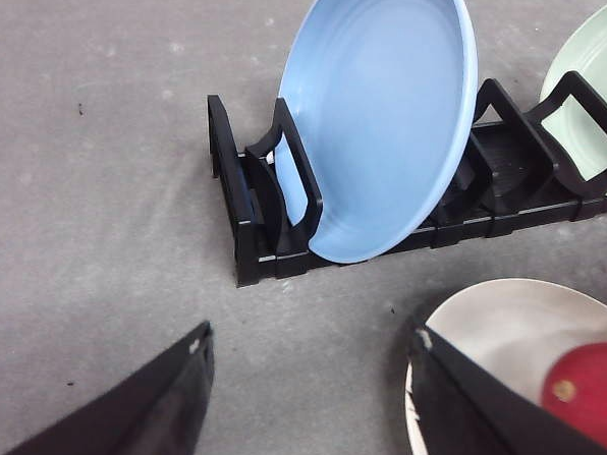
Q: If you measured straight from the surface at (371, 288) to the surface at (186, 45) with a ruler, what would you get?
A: 33.9 cm
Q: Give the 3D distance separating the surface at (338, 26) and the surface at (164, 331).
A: 25.6 cm
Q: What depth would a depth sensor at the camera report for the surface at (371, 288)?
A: 35.7 cm
